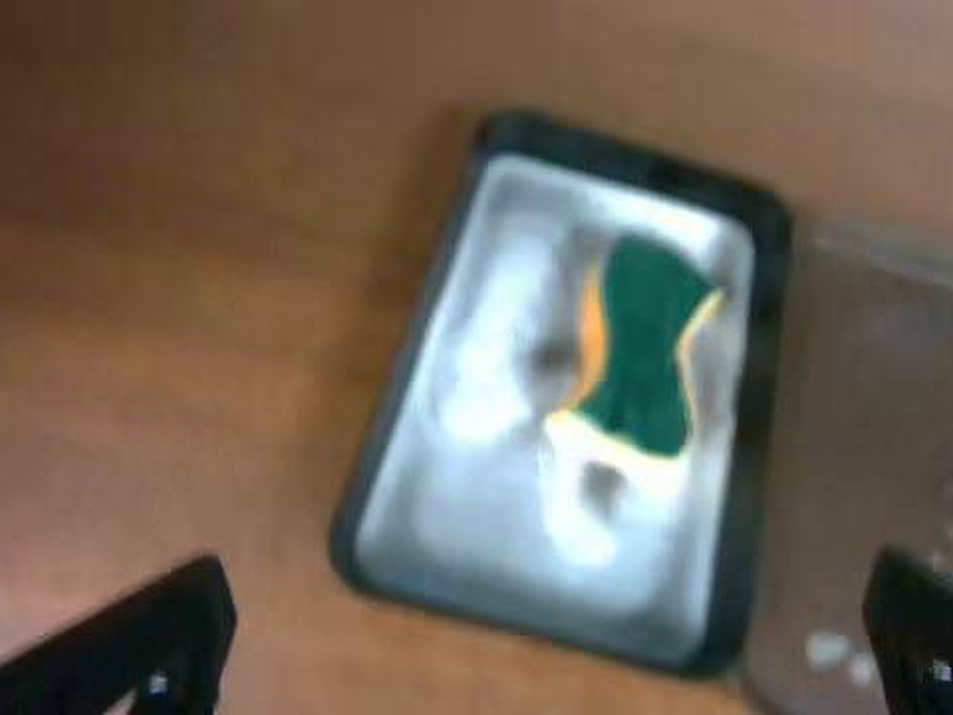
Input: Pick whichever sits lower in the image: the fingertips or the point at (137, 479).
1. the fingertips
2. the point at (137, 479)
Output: 1.
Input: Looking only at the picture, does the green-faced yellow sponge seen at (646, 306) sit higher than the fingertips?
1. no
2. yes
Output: 2.
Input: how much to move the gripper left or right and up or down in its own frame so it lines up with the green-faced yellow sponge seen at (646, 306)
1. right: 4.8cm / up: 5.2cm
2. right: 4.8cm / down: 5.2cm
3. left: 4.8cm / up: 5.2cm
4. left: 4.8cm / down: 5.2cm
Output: 2.
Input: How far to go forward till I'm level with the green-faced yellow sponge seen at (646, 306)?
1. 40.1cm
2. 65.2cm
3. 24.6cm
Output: 3.
